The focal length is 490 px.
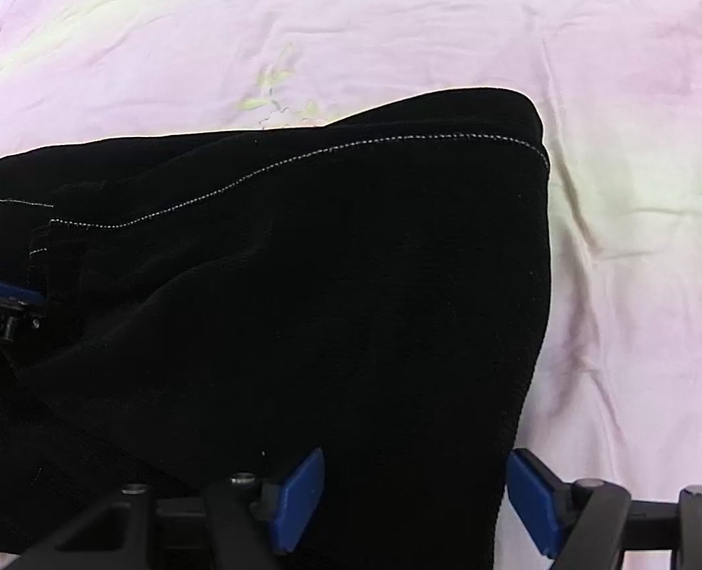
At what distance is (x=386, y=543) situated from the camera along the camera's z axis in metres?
0.133

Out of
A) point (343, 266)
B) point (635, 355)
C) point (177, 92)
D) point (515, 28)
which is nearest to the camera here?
point (343, 266)

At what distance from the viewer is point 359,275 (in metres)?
0.158

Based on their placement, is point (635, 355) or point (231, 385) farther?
point (635, 355)

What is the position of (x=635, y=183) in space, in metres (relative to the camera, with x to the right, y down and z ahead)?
(0.155, -0.061, 0.239)

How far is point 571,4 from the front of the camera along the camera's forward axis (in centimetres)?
33.6

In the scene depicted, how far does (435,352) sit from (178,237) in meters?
0.113

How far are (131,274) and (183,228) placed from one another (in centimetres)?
3.1

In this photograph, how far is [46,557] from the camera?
5.6 cm

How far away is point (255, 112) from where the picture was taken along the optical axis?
1.098 feet

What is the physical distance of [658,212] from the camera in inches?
8.90

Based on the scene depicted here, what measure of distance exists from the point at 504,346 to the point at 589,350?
79mm

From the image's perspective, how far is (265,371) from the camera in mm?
159

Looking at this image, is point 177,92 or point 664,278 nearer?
point 664,278

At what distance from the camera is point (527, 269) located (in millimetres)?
154

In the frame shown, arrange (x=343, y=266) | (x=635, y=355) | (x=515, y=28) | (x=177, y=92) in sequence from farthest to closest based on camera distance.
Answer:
1. (x=177, y=92)
2. (x=515, y=28)
3. (x=635, y=355)
4. (x=343, y=266)

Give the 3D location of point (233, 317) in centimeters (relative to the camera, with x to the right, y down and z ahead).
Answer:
(-4.1, 1.1, 16.8)

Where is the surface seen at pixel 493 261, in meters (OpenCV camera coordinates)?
(0.045, -0.008, 0.153)

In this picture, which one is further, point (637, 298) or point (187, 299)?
point (637, 298)

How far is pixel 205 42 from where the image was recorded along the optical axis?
1.394 ft

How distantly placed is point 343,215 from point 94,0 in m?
0.765

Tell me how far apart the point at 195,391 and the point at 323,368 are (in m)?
0.050

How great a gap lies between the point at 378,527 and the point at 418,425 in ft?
0.109
